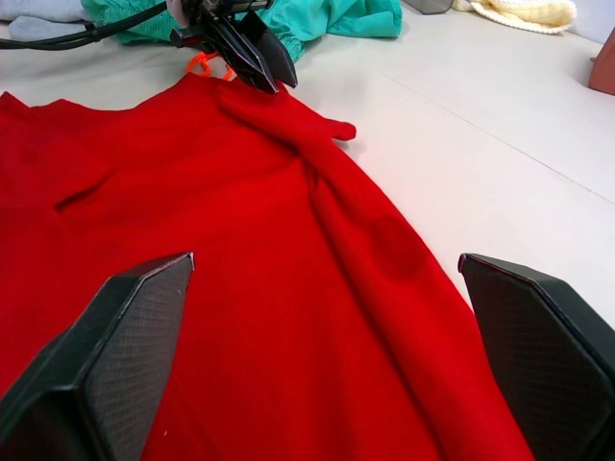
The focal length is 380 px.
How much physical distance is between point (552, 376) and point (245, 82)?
316 millimetres

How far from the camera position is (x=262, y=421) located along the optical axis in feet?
0.517

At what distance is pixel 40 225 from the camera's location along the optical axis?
214mm

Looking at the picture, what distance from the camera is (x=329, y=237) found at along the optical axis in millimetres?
231

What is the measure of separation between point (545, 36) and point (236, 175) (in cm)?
55.7

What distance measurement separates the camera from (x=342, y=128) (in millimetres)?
303

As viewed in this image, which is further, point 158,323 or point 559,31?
point 559,31

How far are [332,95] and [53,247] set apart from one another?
0.891 feet

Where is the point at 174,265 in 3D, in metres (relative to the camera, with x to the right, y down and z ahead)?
(-0.032, 0.009, 0.090)

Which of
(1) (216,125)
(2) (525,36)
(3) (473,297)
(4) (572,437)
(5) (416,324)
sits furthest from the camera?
(2) (525,36)

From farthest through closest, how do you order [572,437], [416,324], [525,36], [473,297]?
[525,36], [416,324], [473,297], [572,437]

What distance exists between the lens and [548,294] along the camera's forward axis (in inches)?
2.71

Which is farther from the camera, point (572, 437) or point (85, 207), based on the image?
point (85, 207)

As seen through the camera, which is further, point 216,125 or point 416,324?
point 216,125

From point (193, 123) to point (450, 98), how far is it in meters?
0.257

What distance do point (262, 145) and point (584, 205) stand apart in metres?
0.242

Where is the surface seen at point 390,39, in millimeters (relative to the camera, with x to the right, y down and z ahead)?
(108, -251, 501)

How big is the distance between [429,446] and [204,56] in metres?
0.391

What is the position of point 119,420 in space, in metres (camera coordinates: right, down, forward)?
(-0.031, 0.031, 0.061)

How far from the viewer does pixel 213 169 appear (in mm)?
266

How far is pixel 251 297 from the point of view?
0.652ft

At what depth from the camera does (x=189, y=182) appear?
254 mm

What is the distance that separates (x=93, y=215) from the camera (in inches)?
8.93
